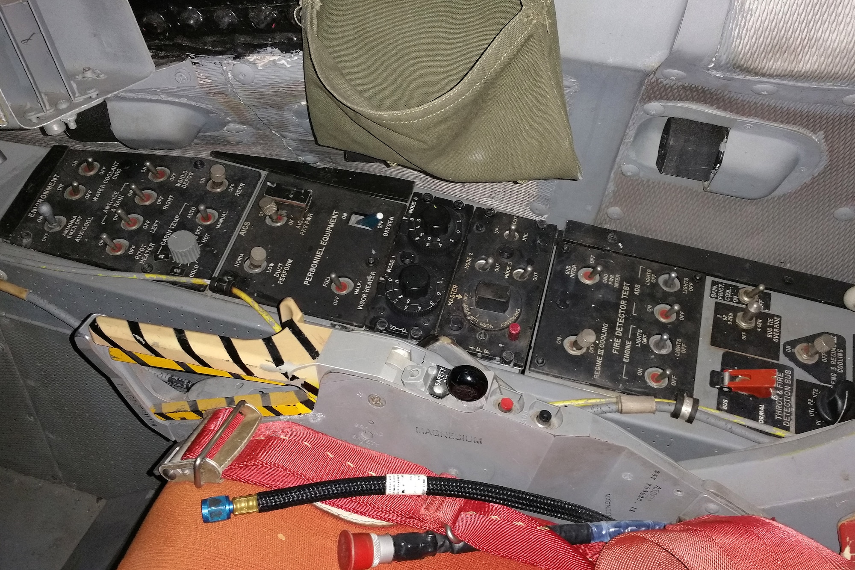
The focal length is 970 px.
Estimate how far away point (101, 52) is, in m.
0.830
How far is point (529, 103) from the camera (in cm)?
78.6
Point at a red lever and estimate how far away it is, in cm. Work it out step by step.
Position in the image: (753, 382)
Opposite edges: (727, 382), (773, 382)
Size in the image = 773 - 727 = 46 px
Real size ≈ 4.0 cm
Depth = focal length × real size / size in the image = 970 × 4.0 / 46 = 84.3 cm
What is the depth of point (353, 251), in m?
0.927
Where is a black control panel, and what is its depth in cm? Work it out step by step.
Position in the image: (461, 278)
Opposite edges: (24, 188), (850, 362)
Size in the image = √((850 - 24)² + (362 - 188)²) = 844 px
Real size ≈ 79.4 cm
Depth = focal length × real size / size in the image = 970 × 79.4 / 844 = 91.3 cm
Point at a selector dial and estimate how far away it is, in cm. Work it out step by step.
Position in the image: (414, 290)
Opposite edges: (385, 289), (443, 290)
Size in the image = √((443 - 385)² + (290 - 289)²) = 58 px
Real size ≈ 5.3 cm
Depth = focal length × real size / size in the image = 970 × 5.3 / 58 = 88.6 cm
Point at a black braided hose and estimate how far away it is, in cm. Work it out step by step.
Position in the image: (434, 491)
Opposite edges: (262, 491), (611, 519)
Size in the image = √((611 - 262)² + (519 - 491)²) = 350 px
Real size ≈ 27.7 cm
Depth = focal length × real size / size in the image = 970 × 27.7 / 350 = 76.8 cm
